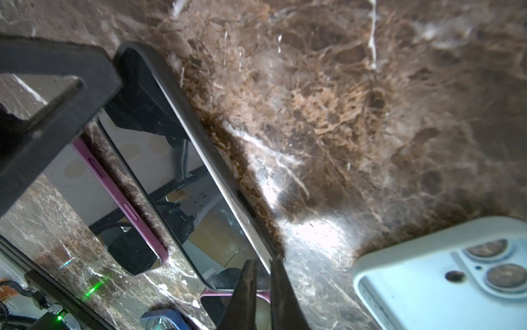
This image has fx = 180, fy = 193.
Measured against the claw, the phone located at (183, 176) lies left.
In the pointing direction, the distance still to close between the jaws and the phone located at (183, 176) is 0.043 metres.
